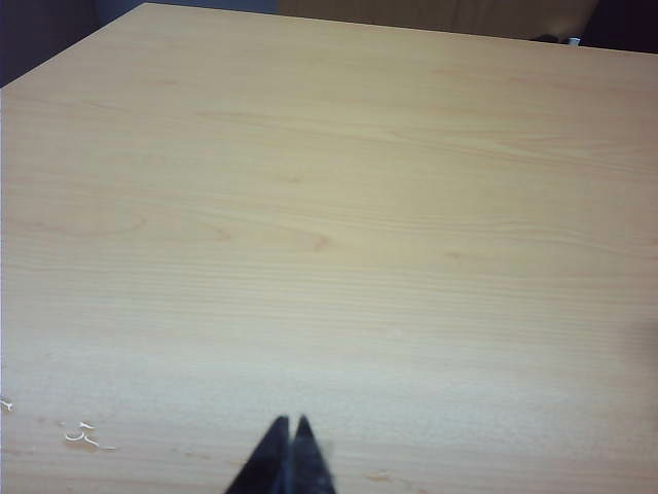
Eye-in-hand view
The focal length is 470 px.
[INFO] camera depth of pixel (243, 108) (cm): 51.3
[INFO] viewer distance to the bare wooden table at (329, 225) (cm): 35.4
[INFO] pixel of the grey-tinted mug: no grey-tinted mug visible
